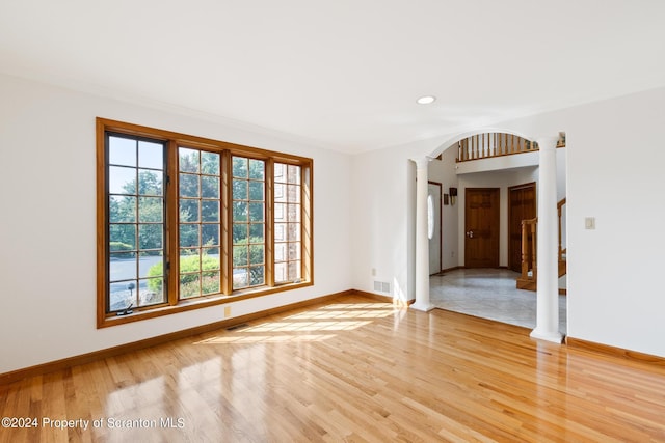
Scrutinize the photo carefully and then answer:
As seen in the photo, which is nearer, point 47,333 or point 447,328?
point 47,333

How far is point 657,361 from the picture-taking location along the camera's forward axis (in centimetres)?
278

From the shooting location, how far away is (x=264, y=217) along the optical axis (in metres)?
4.37

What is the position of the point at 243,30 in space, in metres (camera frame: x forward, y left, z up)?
(2.02, 0.59, 1.28)

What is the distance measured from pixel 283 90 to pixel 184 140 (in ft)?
4.66

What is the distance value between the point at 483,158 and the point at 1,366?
8729 millimetres

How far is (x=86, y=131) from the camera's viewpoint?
288cm

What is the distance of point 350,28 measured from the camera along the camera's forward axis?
199 cm

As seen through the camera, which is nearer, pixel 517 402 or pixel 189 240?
pixel 517 402

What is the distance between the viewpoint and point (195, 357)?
9.82 ft

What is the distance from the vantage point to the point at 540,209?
11.6ft

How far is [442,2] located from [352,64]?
33.2 inches

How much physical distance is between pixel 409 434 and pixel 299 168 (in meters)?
3.85

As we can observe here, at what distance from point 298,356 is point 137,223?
2.22 metres

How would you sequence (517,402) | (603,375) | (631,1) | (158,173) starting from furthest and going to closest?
(158,173) → (603,375) → (517,402) → (631,1)

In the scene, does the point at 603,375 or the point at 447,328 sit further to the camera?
the point at 447,328

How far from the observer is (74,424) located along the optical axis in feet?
6.61

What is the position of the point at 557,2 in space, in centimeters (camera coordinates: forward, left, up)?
(177, -132, 128)

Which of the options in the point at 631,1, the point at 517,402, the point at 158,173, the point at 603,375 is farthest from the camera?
the point at 158,173

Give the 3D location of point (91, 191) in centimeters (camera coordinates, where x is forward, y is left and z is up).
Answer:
(291, 232, 29)

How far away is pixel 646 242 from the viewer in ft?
9.35

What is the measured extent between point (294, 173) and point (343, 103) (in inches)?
71.2

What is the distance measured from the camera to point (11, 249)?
253 centimetres
